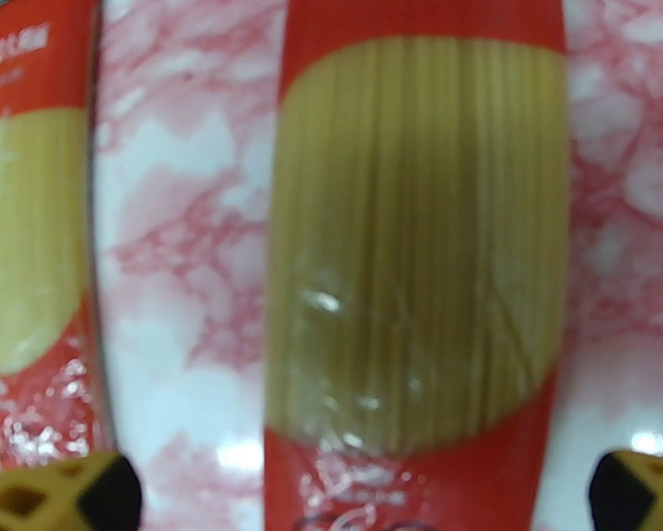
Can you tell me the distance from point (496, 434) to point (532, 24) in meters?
0.11

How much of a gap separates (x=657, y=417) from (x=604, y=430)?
0.058 ft

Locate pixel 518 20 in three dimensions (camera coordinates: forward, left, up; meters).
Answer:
(0.122, -0.049, 0.065)

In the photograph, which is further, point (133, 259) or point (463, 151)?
point (133, 259)

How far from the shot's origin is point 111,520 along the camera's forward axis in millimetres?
84

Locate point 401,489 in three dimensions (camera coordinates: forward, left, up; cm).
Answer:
(13.3, -1.8, -6.1)

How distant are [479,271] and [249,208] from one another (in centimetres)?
8.4

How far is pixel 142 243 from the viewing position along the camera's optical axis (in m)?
0.20

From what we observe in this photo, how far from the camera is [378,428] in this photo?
0.14m

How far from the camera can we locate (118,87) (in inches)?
7.90

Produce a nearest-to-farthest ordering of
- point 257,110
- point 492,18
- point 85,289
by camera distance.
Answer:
1. point 492,18
2. point 257,110
3. point 85,289

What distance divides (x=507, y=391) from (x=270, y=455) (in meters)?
0.07

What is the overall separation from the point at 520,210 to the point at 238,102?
4.17 inches

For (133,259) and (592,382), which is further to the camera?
(133,259)

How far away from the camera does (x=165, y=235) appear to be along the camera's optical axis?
191 millimetres

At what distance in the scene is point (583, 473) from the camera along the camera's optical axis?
0.14m

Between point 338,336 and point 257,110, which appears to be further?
point 257,110

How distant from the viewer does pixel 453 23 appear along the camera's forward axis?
0.12 metres

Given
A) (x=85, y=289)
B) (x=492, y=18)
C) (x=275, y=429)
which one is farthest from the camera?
(x=85, y=289)

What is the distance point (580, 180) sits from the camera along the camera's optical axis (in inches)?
5.50

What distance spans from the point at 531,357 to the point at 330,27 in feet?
0.34

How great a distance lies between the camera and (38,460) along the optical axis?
0.19 meters

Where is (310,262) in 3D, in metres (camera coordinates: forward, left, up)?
(0.139, 0.005, 0.001)
